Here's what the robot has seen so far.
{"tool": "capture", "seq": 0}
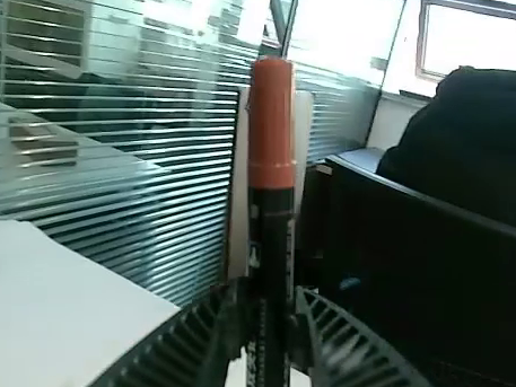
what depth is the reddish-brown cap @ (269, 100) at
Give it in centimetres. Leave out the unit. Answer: 11.4
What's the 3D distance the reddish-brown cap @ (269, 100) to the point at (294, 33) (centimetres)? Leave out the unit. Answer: 120.4
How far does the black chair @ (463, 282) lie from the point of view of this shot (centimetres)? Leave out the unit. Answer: 69.1
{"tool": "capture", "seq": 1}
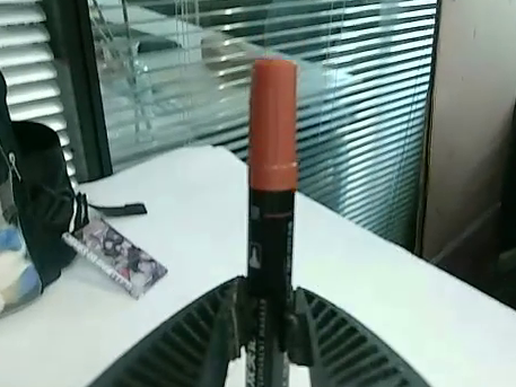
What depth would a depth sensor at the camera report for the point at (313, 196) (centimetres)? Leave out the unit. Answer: 97.0
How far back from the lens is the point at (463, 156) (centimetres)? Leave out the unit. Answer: 109.5
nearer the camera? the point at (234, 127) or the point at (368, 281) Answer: point at (368, 281)
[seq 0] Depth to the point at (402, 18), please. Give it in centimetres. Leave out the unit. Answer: 174.5
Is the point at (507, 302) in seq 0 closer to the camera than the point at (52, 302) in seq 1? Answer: Nope
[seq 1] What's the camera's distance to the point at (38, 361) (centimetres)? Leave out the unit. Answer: 42.9
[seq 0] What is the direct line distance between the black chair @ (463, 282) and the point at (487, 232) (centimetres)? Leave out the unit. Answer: 8.7
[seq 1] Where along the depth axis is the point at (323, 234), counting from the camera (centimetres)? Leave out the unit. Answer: 57.9
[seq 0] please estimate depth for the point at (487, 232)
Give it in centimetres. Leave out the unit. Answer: 64.7
